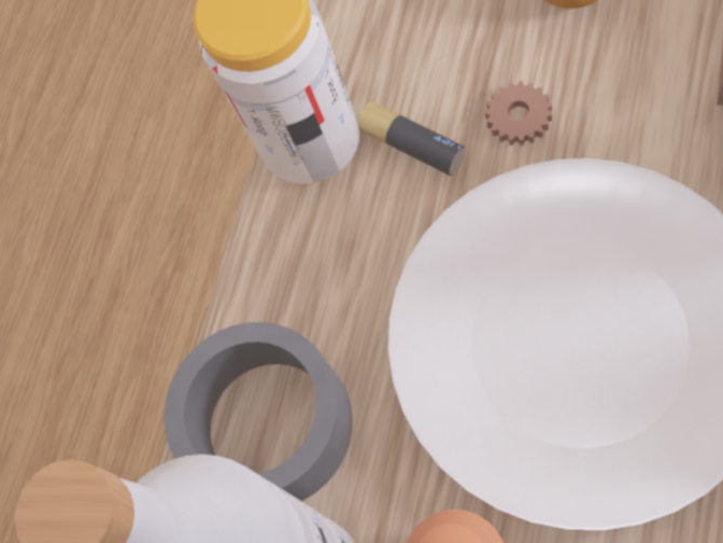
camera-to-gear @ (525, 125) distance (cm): 64.2
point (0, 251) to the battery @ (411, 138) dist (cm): 134.0
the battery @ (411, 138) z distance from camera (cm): 63.9
